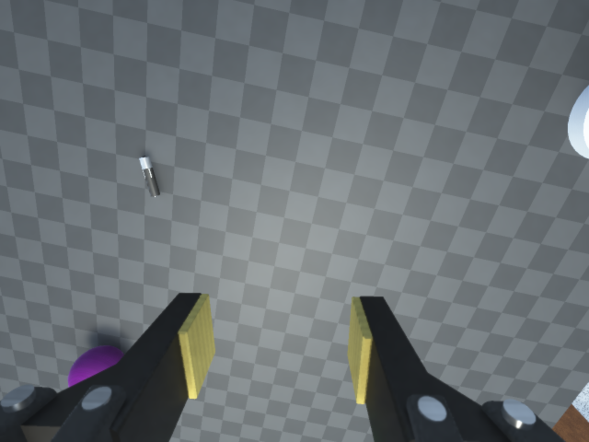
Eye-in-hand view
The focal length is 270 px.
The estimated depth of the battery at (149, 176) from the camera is 306 mm.
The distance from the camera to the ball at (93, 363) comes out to 357 mm.
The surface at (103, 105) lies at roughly 292 mm from the camera.
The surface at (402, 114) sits 281 mm from the camera.
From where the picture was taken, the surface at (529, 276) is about 335 mm away.
